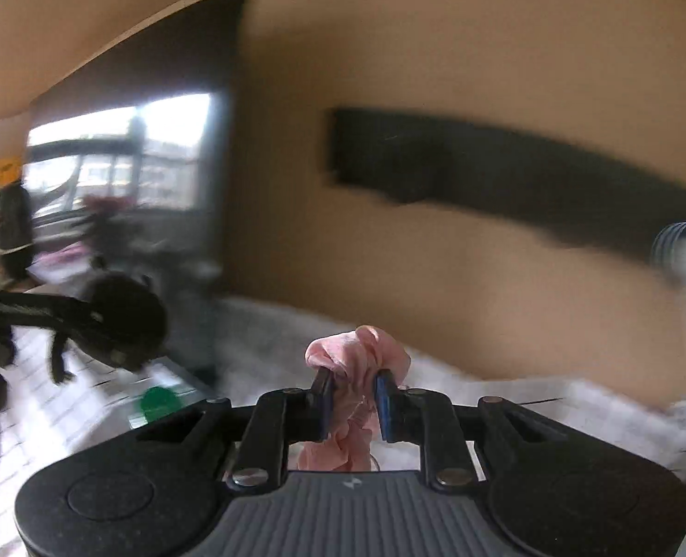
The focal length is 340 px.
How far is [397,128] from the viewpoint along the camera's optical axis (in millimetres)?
287

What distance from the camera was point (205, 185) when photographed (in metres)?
0.274

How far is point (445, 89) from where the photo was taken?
0.872 feet

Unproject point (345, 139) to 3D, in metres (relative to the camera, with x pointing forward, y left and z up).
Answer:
(0.319, -0.002, 0.135)

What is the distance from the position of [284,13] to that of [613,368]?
0.527 metres

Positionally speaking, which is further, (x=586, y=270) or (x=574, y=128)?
(x=586, y=270)

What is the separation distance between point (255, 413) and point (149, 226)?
1.033 ft

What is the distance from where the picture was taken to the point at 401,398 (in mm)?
96

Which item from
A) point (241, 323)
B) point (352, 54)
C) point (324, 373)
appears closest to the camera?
point (324, 373)

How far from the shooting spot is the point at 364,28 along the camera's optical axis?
281 mm

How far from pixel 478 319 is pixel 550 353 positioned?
0.277ft

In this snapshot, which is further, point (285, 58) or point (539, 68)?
point (285, 58)

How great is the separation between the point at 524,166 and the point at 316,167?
212 millimetres

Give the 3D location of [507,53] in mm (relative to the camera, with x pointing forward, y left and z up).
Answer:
(227, -139, 197)

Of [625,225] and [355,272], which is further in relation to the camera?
[355,272]

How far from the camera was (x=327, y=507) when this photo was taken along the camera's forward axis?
0.046 meters

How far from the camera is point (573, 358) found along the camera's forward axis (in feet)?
0.931

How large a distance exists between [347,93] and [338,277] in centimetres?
19.8

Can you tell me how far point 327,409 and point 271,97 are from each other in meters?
0.366

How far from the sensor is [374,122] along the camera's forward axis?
0.298 m

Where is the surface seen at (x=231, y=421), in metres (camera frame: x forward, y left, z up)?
(0.083, 0.030, -0.038)

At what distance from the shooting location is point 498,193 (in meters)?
0.266

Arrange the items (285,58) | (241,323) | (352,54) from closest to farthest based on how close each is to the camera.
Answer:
(352,54) < (285,58) < (241,323)
